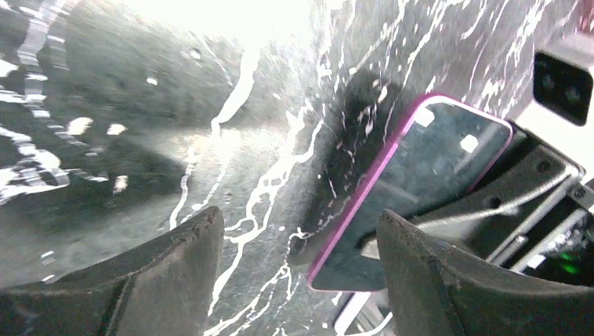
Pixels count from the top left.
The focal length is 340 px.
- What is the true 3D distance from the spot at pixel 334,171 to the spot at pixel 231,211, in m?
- 0.069 metres
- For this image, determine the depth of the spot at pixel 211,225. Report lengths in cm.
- Somewhere near 13.1 centimetres.
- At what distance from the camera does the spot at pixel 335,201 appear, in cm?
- Roughly 22.5 centimetres.
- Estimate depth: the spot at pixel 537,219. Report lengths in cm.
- The depth is 19.4 centimetres.
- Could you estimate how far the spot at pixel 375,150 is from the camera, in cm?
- Maybe 22.4 centimetres.
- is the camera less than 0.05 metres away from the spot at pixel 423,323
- No
